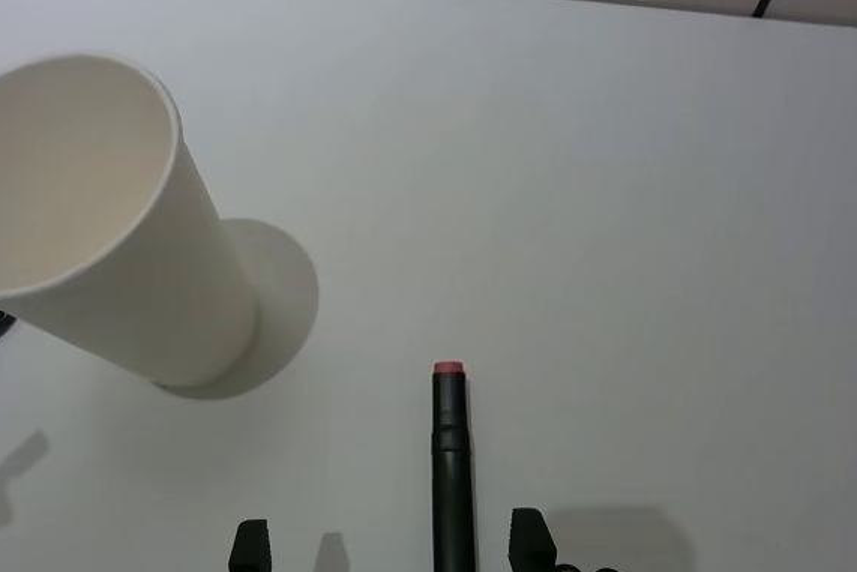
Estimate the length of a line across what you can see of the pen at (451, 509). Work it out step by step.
Physical size ≈ 1.5 cm
Edges: (433, 510), (475, 509)
Size in the image = √((475 − 433)² + (510 − 509)²) = 42 px
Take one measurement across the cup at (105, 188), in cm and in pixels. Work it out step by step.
Physical size ≈ 8.2 cm
Edges: (46, 329), (153, 76)
Size in the image = √((153 − 46)² + (329 − 76)²) = 275 px
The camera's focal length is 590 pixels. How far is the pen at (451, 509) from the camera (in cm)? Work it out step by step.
Depth = focal length × physical size ÷ size in the image = 590 × 1.5 ÷ 42 = 21.1 cm
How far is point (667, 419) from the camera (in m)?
0.234
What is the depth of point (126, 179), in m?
0.226
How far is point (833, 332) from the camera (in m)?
0.237
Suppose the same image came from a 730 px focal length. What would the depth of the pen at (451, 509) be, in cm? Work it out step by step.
Depth = focal length × physical size ÷ size in the image = 730 × 1.5 ÷ 42 = 26.1 cm
